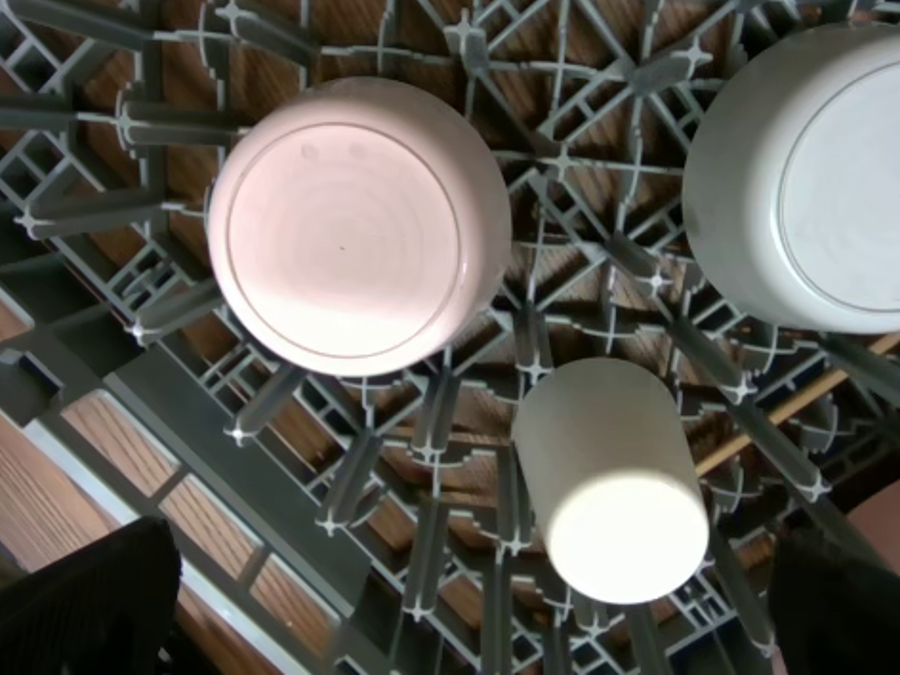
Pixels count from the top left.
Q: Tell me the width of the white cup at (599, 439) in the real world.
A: About 0.061 meters.
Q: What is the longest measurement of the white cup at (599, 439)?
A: About 0.099 meters.
